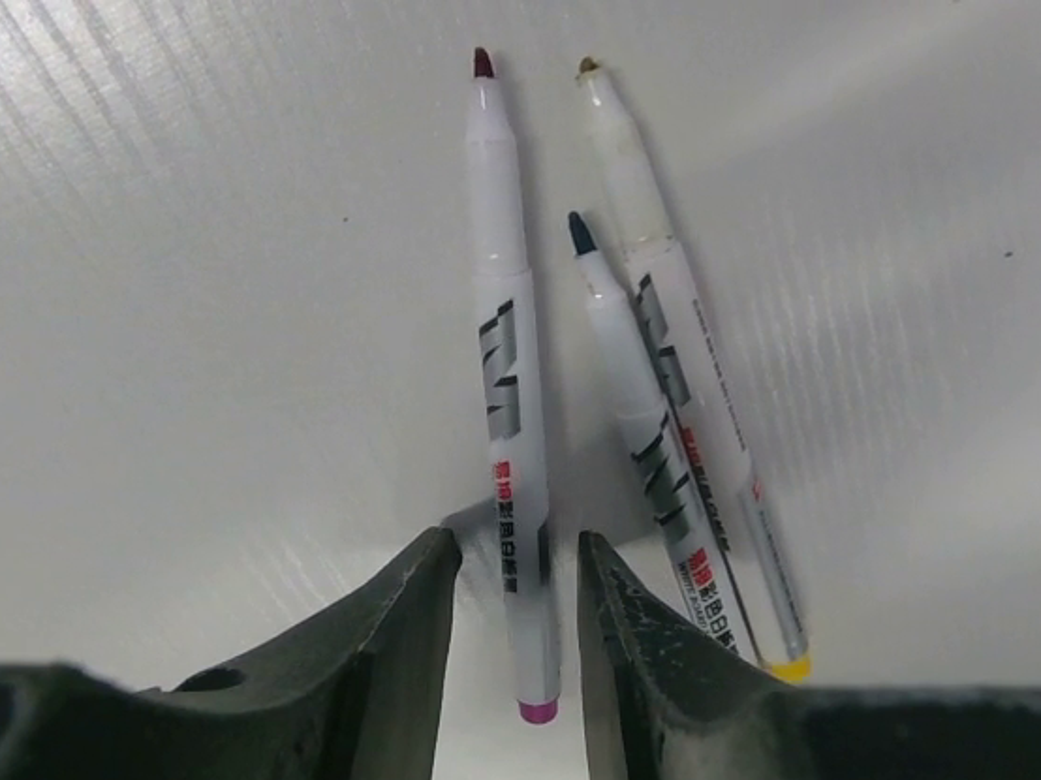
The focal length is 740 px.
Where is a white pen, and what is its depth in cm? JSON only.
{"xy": [498, 235], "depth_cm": 12.4}
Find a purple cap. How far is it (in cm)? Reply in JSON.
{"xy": [543, 713], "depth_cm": 16.6}
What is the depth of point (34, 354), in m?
0.130
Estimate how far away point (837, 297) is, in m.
0.131
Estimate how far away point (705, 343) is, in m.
0.128
